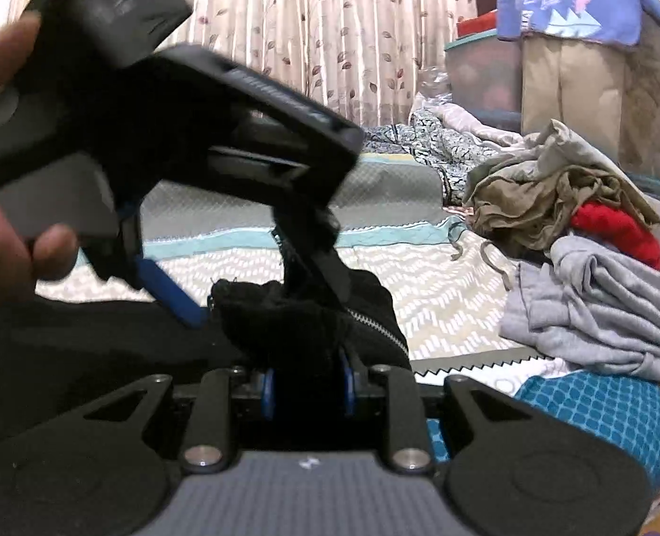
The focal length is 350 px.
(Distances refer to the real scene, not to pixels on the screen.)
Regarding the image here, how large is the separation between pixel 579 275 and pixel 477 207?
0.915 ft

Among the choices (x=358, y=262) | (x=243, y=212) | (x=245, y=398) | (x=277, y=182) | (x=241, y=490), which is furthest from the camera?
(x=243, y=212)

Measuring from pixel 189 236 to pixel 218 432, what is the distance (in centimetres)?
57.8

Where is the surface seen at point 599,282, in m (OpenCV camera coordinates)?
(0.228, 0.011, 0.235)

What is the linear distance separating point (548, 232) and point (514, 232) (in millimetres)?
65

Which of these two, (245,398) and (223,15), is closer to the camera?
(245,398)

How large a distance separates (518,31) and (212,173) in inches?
36.40

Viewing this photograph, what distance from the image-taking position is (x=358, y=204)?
696 mm

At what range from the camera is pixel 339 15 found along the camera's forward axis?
1180 millimetres

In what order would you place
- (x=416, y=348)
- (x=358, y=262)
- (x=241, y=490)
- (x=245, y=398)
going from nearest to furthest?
(x=241, y=490)
(x=245, y=398)
(x=416, y=348)
(x=358, y=262)

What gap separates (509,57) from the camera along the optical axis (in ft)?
2.658

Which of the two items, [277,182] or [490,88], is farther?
[490,88]

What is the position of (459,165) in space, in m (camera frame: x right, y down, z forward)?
(0.323, -0.254, 0.812)

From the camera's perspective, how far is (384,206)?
2.240 ft

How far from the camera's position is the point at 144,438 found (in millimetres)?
57

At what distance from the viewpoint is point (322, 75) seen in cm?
129.0

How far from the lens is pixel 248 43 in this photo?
3.919 feet

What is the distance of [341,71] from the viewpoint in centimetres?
129.1

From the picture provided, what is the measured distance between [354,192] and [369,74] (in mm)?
899

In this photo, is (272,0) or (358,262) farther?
(272,0)

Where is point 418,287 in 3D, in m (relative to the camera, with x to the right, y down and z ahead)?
(0.093, 0.020, 0.364)

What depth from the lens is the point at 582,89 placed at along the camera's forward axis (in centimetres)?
50.6

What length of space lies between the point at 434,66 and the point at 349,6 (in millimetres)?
438
